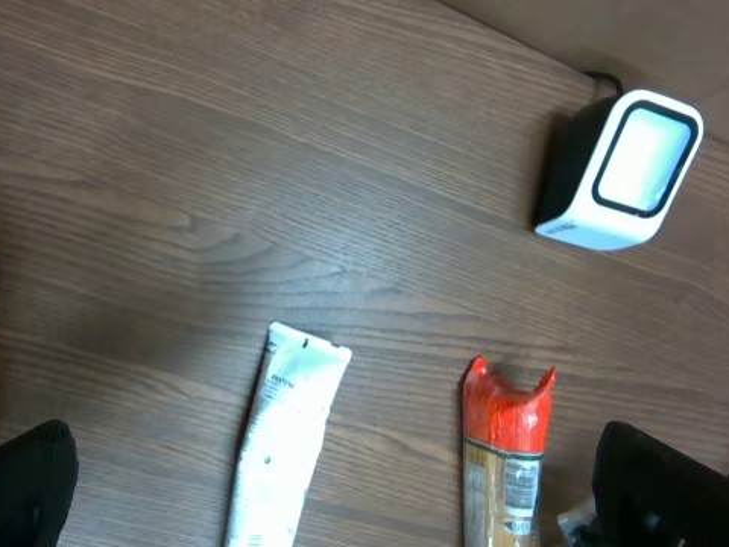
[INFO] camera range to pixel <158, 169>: 0.371 m
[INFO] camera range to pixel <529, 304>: 0.469 m
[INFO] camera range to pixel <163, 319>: 0.372 m
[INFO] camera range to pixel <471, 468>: 0.437 m
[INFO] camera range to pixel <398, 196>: 0.430 m
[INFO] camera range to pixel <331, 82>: 0.413 m
